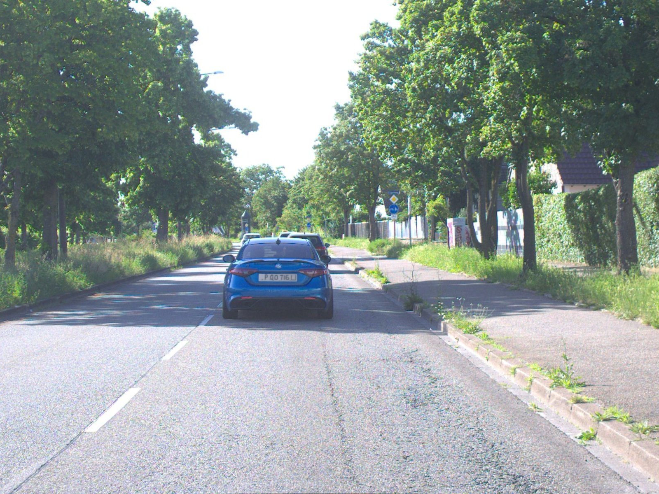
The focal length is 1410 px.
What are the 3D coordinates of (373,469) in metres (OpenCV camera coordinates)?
(0.29, 1.49, 9.48)

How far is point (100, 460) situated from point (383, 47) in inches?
1360

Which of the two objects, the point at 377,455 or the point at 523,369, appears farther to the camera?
the point at 523,369

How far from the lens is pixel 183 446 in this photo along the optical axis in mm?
10352

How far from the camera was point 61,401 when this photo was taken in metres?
13.2

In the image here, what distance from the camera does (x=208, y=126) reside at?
250 ft

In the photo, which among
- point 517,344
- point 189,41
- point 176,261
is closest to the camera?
point 517,344

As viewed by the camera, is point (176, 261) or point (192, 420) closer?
point (192, 420)

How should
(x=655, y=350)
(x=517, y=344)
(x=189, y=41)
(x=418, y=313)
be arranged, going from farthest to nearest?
1. (x=189, y=41)
2. (x=418, y=313)
3. (x=517, y=344)
4. (x=655, y=350)

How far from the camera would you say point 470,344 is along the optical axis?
63.3 ft

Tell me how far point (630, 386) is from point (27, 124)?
21.2 meters

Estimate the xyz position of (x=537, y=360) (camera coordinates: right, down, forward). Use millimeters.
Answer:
(2332, 1259, 15840)

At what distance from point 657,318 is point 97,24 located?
50.0 feet

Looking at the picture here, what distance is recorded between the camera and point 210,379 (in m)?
15.1

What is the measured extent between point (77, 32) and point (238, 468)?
22.2m

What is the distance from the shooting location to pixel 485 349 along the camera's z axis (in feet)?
58.1

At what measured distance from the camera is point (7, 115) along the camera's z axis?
31.5 meters

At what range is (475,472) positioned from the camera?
9320 millimetres

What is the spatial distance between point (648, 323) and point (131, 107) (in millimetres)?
16129

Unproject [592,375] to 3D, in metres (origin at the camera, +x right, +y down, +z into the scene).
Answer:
(2.58, 1.25, 13.85)

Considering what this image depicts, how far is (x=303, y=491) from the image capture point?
28.0 feet

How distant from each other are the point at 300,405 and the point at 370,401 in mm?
749

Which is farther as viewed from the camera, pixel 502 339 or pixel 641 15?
pixel 641 15
